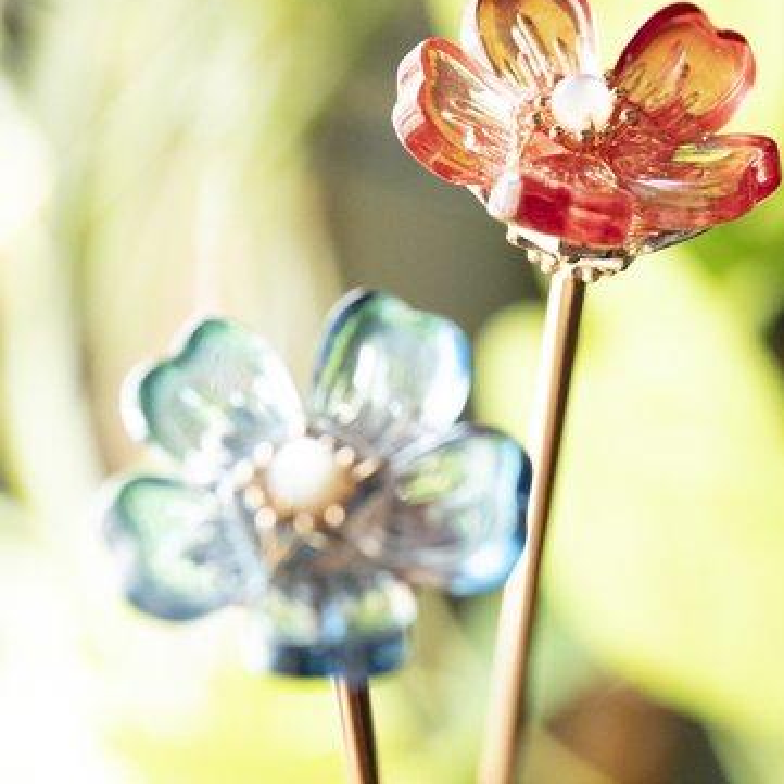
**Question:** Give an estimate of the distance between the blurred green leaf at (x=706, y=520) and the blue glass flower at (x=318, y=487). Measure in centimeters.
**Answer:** Around 12.9 centimeters.

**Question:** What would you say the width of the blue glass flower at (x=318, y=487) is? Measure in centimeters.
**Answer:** 2.7 centimeters wide.

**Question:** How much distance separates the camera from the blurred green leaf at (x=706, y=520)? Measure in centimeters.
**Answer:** I'd estimate 27.2 centimeters.

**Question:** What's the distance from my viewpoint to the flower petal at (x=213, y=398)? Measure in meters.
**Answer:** 0.165 meters, roughly.

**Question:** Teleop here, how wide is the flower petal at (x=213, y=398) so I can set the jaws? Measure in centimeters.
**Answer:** Something like 1.0 centimeters.

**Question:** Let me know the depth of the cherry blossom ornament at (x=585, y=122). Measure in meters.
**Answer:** I'd say 0.144 meters.

